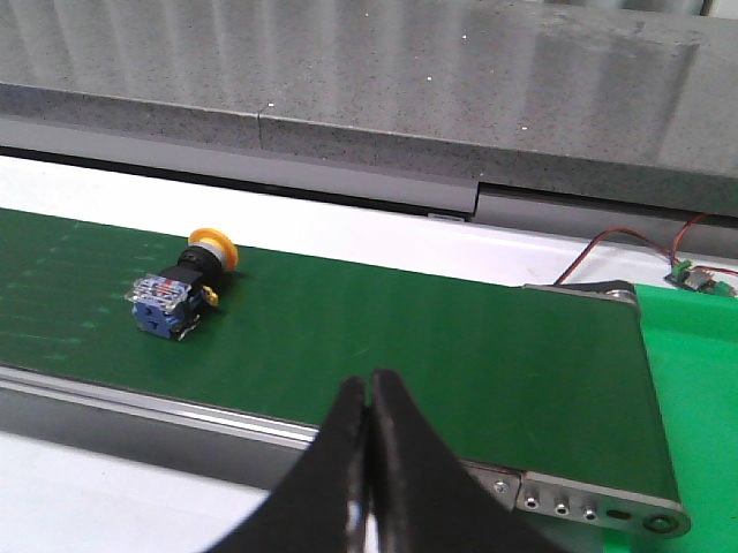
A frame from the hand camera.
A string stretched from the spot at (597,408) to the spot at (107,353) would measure 293 millimeters.
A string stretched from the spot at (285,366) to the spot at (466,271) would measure 243 millimeters.
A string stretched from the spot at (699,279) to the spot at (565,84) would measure 278 millimeters.
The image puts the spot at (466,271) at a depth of 533 millimeters.
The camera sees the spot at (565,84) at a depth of 667 millimeters.
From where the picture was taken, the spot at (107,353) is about 350 millimeters away.
